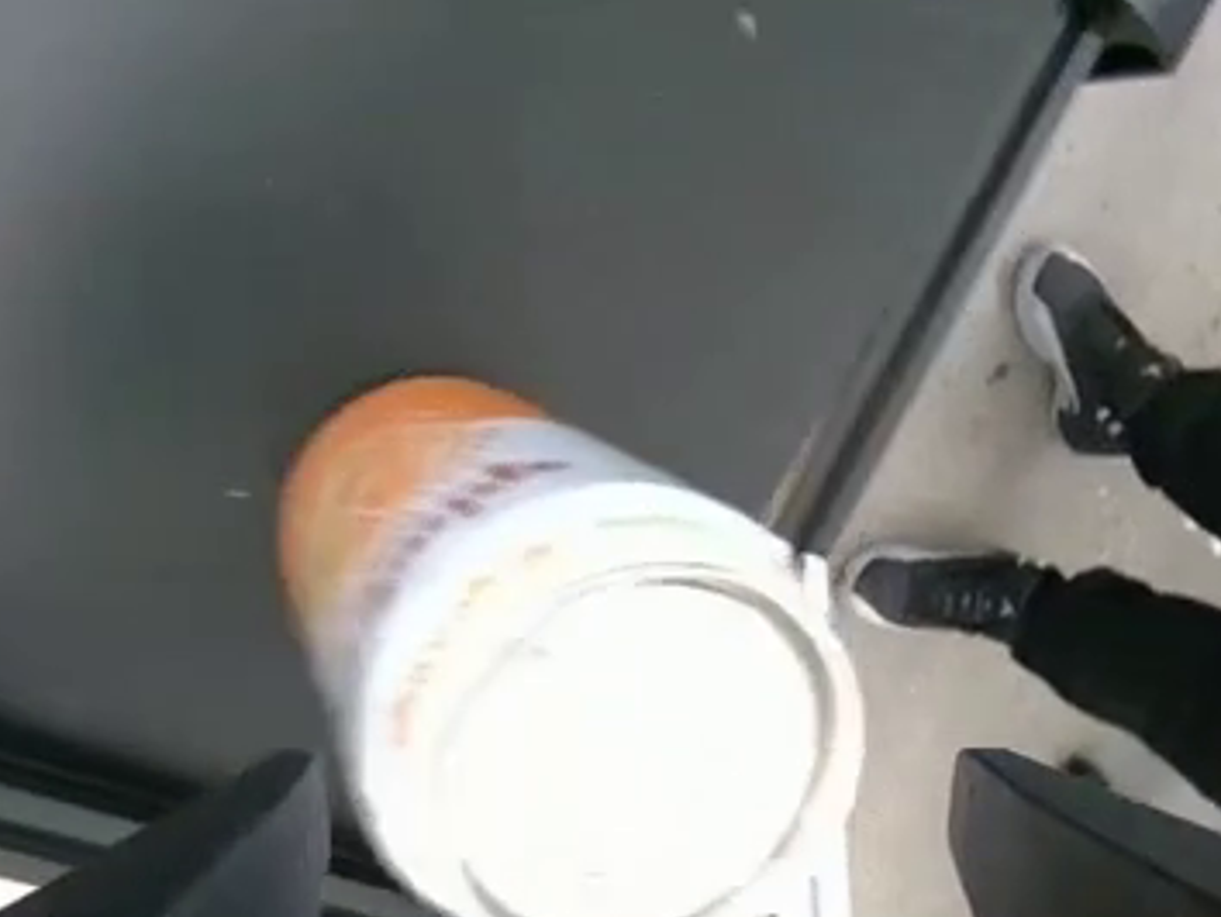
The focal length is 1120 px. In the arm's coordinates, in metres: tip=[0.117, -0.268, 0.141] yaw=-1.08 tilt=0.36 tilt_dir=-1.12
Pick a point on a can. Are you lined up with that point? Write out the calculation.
Can: pixel (581, 667)
Where the gripper would land: (553, 710)
Offset right in the picture ≈ 0.004 m
Offset up in the picture ≈ 0.005 m
Picture right, in the arm's axes = (cos(yaw), sin(yaw)) = (cos(-1.08), sin(-1.08)) = (0.471, -0.882)
Picture up, in the arm's axes = (-sin(yaw), cos(yaw)) = (0.882, 0.471)
Move = offset right × picture right + offset up × picture up = 0.004 × (0.471, -0.882) + 0.005 × (0.882, 0.471) = (0.006, -0.001) m
Target = tip + move = (0.117, -0.268) + (0.006, -0.001) = (0.123, -0.269) m
Length of the move = √(0.006² + (-0.001)²) = 0.006 m
Lined up (within 0.02 m)? 0.006 < 0.02, so yes
